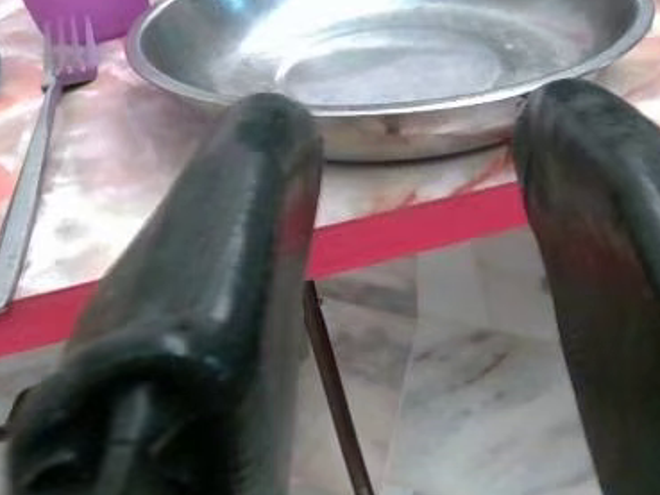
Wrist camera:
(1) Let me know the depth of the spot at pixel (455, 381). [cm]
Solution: roughly 120.0 cm
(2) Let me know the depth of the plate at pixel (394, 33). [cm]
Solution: roughly 30.5 cm
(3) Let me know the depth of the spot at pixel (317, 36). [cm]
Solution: roughly 31.1 cm
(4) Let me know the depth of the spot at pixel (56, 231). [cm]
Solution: roughly 22.6 cm
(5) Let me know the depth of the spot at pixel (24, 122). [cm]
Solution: roughly 29.3 cm
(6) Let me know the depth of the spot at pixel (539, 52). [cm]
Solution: roughly 27.7 cm
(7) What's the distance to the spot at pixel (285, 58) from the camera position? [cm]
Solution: roughly 29.7 cm
